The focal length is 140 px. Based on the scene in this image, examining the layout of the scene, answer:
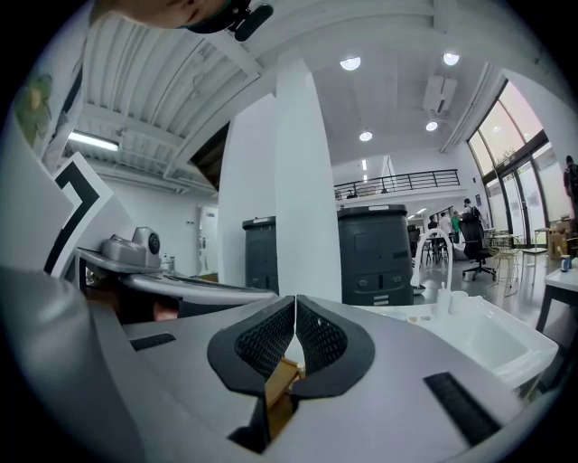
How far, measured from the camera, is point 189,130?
1.548 metres

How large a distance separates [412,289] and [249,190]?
1640 mm

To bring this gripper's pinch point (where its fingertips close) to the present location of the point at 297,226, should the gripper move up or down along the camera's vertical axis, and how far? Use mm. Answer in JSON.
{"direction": "up", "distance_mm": 69}

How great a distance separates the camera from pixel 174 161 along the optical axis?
1.880m

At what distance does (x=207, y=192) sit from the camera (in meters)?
3.607

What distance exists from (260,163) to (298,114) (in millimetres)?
964

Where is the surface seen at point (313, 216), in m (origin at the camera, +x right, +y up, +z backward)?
(0.068, 0.050, -0.481)

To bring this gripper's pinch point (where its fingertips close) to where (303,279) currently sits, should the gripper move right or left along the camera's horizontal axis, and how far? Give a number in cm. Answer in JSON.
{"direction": "right", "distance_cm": 4.1}

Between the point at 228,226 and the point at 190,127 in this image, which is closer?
the point at 228,226

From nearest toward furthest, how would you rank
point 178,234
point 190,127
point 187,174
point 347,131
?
point 190,127 → point 187,174 → point 178,234 → point 347,131

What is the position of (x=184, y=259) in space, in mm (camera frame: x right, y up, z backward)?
(-2885, -768, -2977)

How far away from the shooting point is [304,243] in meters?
0.490

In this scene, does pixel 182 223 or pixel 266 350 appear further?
pixel 182 223

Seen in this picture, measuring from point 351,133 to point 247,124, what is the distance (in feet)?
14.744

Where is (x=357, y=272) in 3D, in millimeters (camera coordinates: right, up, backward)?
(386, -259, -782)

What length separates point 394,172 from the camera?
4562 mm

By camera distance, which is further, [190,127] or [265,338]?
[190,127]

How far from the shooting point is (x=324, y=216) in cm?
46.9

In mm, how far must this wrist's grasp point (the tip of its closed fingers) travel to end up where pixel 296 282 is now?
414

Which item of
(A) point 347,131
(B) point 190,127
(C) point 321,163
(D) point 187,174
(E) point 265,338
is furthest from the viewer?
(A) point 347,131

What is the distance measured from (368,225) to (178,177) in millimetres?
3761

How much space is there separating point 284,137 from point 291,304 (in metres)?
0.699

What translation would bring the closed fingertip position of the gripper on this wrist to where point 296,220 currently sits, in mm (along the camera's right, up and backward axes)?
(15, 93, -406)

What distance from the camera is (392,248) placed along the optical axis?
75.0cm

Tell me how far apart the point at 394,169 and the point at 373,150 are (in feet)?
3.822

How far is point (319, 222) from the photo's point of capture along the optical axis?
47.1cm

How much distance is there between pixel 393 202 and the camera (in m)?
4.472
